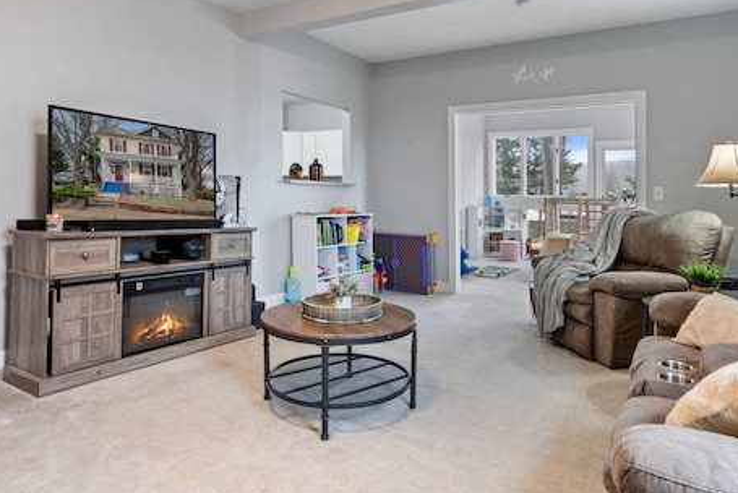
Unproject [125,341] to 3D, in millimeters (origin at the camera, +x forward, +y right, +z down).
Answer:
(3354, -1555, 602)

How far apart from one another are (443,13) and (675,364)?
3753 millimetres

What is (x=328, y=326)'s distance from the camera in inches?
99.9

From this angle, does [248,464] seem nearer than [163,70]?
Yes

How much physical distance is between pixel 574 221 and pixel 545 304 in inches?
234

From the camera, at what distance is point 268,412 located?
2.65m

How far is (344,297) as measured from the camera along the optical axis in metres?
2.87

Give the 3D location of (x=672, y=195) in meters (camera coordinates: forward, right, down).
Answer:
(4.81, 2.90, -0.49)

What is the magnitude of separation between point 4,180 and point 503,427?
323 centimetres

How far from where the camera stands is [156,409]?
2721 mm

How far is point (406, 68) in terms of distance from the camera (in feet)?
20.6

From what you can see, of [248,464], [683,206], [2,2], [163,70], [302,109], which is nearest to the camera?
[248,464]

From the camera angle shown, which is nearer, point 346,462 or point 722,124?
point 346,462

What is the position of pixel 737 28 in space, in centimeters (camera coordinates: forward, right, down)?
(443, 330, -196)

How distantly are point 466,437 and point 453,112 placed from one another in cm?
440

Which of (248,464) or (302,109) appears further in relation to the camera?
(302,109)

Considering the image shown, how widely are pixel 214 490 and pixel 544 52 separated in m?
5.12

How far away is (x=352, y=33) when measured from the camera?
5.28 m

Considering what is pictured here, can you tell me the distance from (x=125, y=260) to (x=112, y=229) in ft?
0.96

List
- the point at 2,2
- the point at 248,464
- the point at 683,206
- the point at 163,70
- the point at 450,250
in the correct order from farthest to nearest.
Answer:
the point at 450,250, the point at 683,206, the point at 163,70, the point at 2,2, the point at 248,464

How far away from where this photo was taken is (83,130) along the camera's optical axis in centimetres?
326

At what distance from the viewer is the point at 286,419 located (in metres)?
2.57

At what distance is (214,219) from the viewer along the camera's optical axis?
13.3ft
